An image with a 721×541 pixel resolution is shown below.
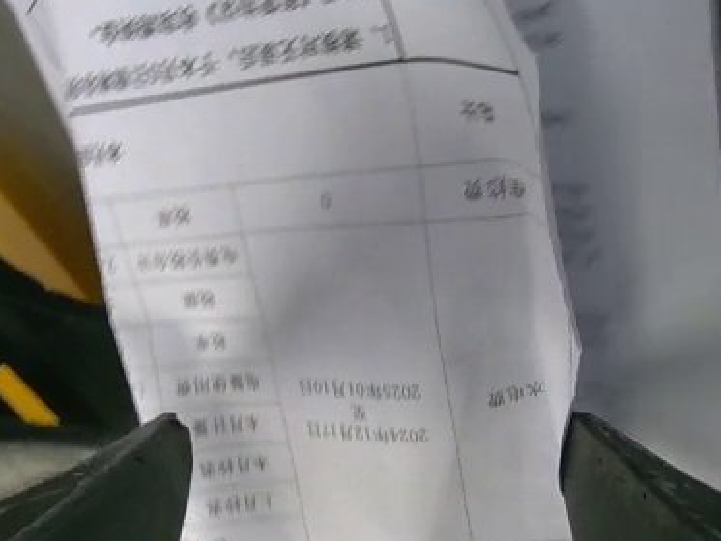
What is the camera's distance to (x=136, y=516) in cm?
11.4

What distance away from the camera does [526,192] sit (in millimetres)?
132

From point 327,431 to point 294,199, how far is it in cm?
4.7

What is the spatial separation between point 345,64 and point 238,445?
0.08 m

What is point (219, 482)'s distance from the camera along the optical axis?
0.16 meters

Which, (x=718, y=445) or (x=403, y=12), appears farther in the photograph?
(x=718, y=445)

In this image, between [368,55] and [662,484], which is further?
[368,55]

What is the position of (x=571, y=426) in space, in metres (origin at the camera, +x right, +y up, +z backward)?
(0.041, -0.030, -0.143)

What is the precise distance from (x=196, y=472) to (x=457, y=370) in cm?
6.1

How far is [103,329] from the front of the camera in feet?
0.82

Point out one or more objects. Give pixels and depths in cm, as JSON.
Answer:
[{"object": "sheets", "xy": [356, 337], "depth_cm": 14.3}]

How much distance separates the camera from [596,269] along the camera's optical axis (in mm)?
147

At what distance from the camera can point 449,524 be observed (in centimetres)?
15.1

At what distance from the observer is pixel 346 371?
146mm

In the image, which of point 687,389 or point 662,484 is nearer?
point 662,484

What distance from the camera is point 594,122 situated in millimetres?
135

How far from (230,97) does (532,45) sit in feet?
0.18

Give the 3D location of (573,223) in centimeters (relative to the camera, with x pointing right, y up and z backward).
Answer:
(4.1, 0.9, -14.6)
